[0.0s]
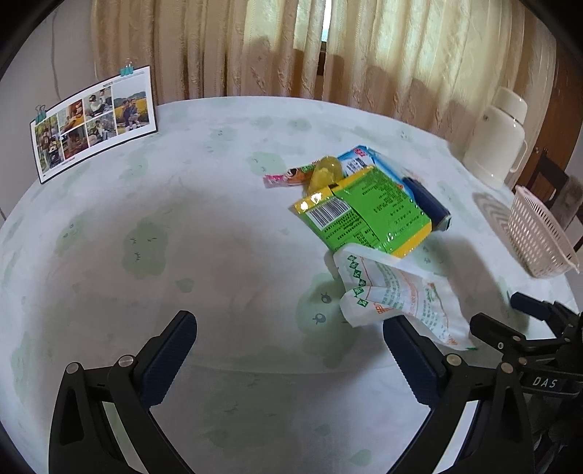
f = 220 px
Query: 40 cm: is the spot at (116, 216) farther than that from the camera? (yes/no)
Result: No
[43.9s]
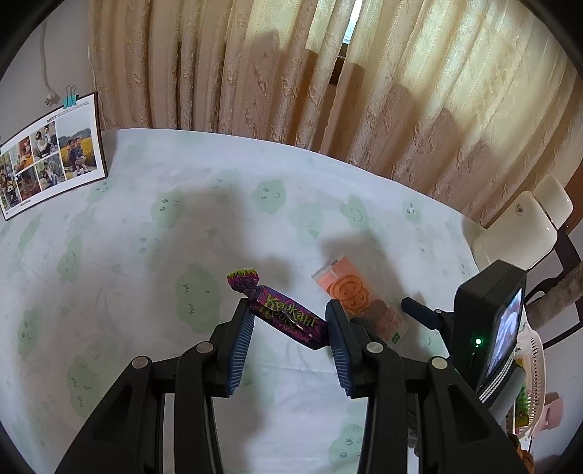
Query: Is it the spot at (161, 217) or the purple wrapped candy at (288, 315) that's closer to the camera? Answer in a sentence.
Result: The purple wrapped candy at (288, 315) is closer.
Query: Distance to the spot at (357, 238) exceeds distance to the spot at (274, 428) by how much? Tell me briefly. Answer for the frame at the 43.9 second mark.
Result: 14.0 cm more distance.
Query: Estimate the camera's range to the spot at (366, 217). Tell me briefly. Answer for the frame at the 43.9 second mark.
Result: Roughly 31.1 cm.
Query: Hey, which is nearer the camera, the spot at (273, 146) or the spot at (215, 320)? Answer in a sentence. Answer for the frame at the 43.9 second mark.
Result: Pretty sure it's the spot at (215, 320).
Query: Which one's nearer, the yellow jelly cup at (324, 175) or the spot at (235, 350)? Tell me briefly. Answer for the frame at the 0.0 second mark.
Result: The spot at (235, 350), I think.
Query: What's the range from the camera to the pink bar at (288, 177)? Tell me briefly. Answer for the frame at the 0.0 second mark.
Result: Around 21.9 cm.
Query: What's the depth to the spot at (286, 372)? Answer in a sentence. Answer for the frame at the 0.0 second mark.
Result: It's roughly 11.4 cm from the lens.
